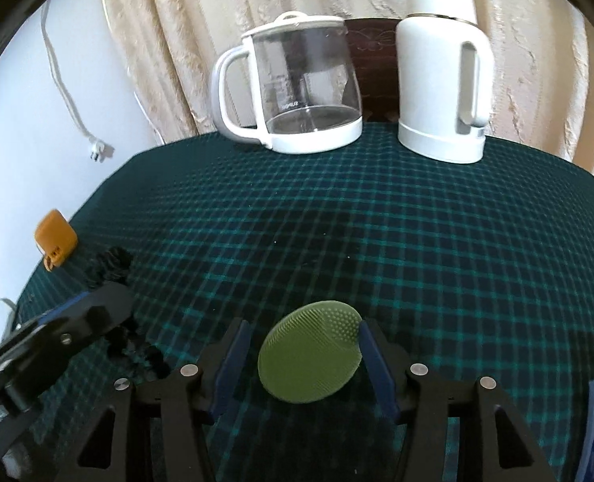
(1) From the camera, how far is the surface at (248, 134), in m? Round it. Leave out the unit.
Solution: 0.30
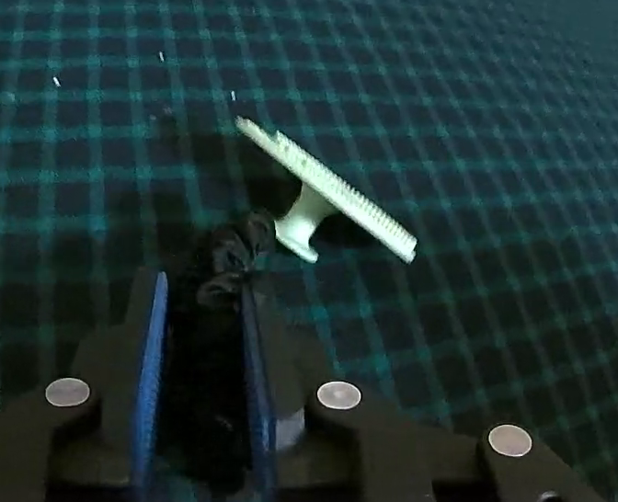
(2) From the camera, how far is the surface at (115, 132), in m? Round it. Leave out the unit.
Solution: 0.17
